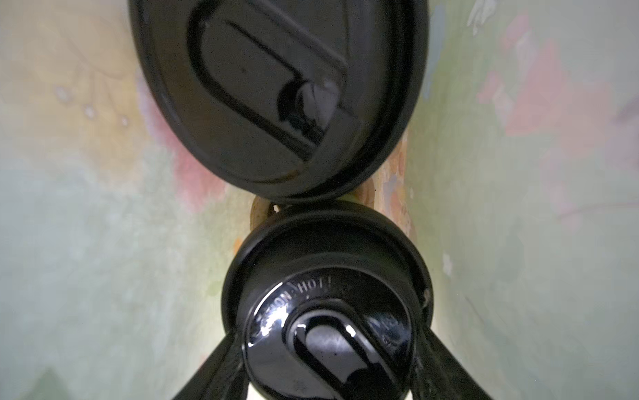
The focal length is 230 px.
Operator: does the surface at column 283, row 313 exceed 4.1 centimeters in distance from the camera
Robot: Yes.
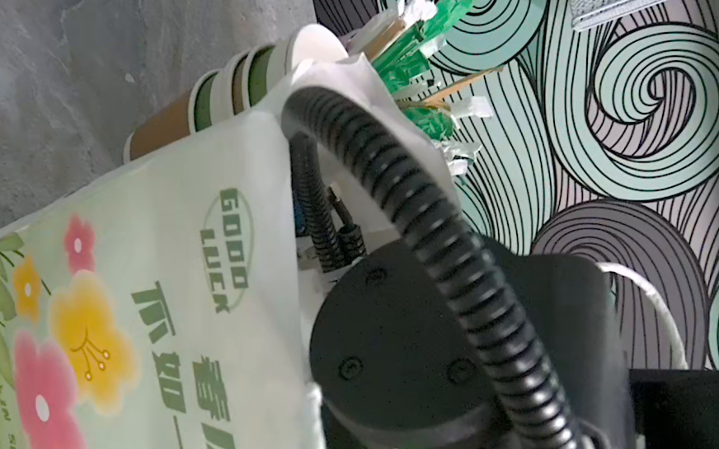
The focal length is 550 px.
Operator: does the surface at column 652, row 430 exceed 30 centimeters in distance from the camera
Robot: No.
